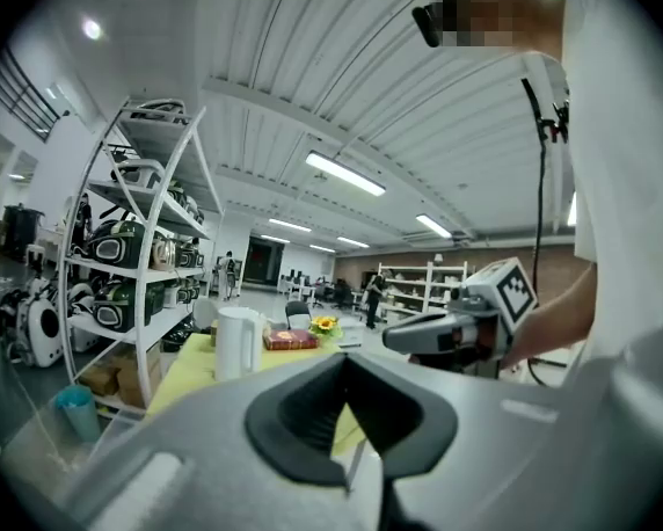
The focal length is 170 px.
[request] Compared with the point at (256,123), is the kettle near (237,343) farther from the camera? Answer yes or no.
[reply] no
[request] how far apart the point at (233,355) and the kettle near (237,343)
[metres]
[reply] ~0.041 m
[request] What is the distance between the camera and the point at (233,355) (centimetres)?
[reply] Approximately 46.9 cm.
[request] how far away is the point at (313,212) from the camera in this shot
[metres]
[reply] Roughly 4.661 m from the viewpoint.
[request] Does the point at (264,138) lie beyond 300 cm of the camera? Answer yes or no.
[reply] no
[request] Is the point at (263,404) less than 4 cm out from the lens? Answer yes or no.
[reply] no
